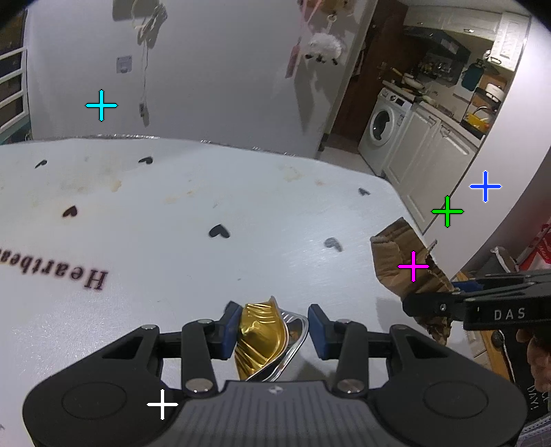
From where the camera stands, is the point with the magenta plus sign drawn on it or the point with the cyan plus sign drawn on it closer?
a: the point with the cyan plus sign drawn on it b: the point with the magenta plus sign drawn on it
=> b
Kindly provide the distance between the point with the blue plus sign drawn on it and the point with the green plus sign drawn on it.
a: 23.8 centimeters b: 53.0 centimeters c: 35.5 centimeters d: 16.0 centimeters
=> c
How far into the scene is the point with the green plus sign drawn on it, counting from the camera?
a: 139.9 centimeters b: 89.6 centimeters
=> a
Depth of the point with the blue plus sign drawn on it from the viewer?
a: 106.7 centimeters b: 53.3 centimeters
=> a
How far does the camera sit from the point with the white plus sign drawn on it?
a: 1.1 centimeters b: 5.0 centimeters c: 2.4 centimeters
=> b
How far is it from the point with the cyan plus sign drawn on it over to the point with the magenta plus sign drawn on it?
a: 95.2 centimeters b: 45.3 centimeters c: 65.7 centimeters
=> a
